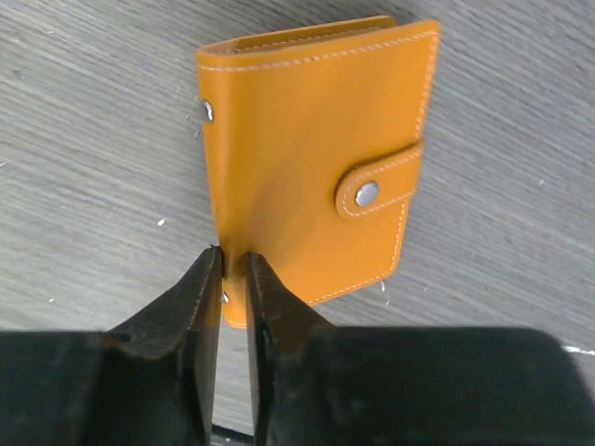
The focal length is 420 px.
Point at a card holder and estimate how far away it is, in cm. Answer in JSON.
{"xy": [315, 91], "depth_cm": 12.3}
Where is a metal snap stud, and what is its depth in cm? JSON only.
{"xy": [366, 193], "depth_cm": 14.4}
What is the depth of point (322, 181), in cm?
13.9
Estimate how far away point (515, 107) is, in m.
0.156
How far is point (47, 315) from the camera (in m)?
0.219
